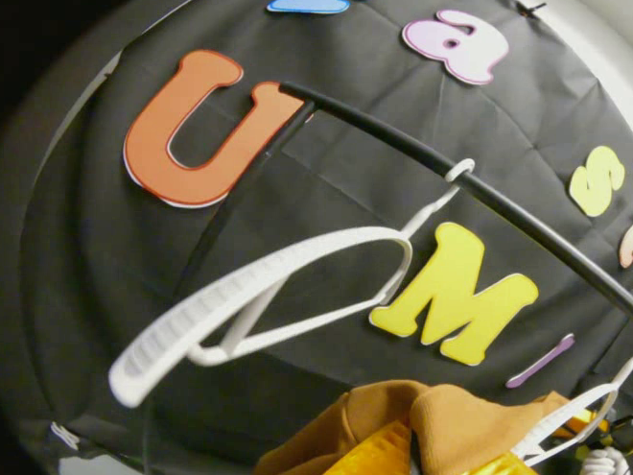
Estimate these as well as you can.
**Question:** How far is the tan garment @ (453,422) from where the picture was taken in centimetres? Roughly is fine.
**Answer:** about 9 centimeters

**Question:** what depth is the black rail @ (549,240) at
Use centimetres. Roughly is fine.
**Answer:** about 18 centimeters

**Question:** What is the depth value of pixel (534,300) in centimetres? Roughly is fine.
**Answer:** about 58 centimeters

